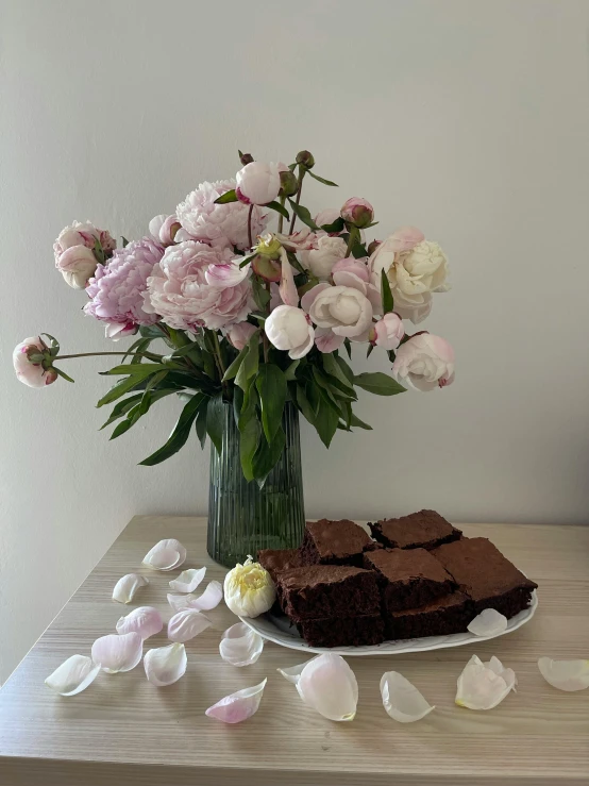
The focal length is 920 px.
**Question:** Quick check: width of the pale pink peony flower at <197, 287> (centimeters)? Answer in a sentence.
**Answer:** The pale pink peony flower at <197, 287> is roughly 10.2 centimeters across.

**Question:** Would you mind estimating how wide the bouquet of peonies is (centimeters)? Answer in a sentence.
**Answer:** The physical width of the bouquet of peonies comes out to 44.5 centimeters.

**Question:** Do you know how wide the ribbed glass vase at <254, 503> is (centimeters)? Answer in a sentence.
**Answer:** The span of the ribbed glass vase at <254, 503> from edge to edge is 11.4 centimeters.

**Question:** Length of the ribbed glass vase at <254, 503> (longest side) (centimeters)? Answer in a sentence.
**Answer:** The longest visible dimension of the ribbed glass vase at <254, 503> is 20.6 centimeters.

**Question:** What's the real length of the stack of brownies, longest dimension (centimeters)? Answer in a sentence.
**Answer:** From one end to the other, the stack of brownies is roughly 26.5 centimeters.

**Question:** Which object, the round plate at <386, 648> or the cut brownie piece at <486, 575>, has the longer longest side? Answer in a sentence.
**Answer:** In the comparison of the round plate at <386, 648> and the cut brownie piece at <486, 575>, the larger is the round plate.

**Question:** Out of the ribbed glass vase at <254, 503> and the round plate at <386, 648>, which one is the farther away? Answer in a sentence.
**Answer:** In terms of distance to the camera, between the ribbed glass vase at <254, 503> and the round plate at <386, 648> the larger belongs to the ribbed glass vase.

